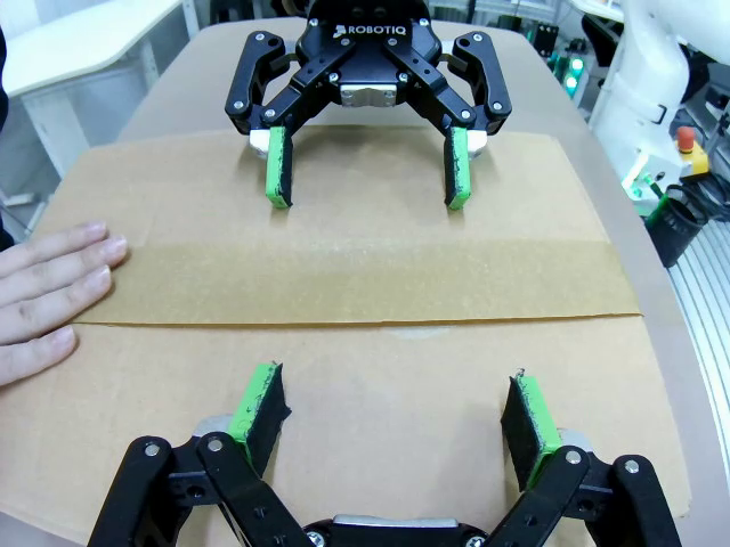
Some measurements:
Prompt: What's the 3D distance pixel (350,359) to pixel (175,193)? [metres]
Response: My estimate is 0.145 m.

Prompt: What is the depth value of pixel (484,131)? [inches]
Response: Roughly 7.9 in.

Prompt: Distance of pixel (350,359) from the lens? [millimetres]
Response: About 165 mm from the camera.

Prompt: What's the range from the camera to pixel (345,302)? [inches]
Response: Pixel (345,302) sits about 7.1 in away.

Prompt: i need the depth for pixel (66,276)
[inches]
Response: That's 6.8 in.

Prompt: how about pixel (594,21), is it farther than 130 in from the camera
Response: No.

